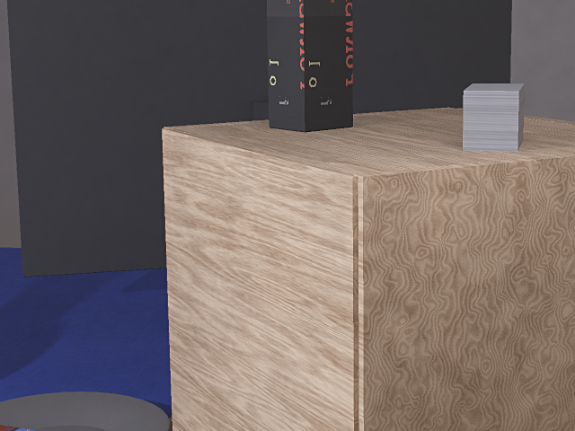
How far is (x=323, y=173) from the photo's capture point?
66.8 cm

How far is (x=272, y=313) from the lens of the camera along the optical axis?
29.38 inches

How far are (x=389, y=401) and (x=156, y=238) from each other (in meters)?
0.720

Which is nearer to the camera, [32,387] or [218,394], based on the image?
[218,394]

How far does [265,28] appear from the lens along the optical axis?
1.336 meters

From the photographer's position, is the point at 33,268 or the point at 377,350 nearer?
the point at 377,350

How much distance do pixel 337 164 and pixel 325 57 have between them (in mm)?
185

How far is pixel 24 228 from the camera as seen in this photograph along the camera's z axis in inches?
51.91

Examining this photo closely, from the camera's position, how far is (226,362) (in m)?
0.820

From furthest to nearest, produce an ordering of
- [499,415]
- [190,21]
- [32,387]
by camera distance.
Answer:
[190,21] > [32,387] > [499,415]

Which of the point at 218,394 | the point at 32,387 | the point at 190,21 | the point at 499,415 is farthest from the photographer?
the point at 190,21

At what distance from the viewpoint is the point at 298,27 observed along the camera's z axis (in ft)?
2.747

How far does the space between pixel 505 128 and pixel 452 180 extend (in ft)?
0.279

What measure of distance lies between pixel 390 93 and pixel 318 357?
0.729 metres

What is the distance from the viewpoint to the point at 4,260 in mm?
1818

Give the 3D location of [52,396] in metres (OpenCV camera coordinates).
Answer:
(-0.227, 0.175, 1.133)

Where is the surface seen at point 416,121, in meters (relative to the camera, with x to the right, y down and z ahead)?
(0.100, -0.073, 0.908)

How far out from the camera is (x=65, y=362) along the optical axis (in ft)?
4.289

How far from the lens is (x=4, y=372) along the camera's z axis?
127.6 cm

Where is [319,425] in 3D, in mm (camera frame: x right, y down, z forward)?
(19, 126, 704)

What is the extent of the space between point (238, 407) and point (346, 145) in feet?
0.644

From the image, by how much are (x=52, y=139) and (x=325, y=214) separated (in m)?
0.702

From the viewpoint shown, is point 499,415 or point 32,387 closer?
point 499,415
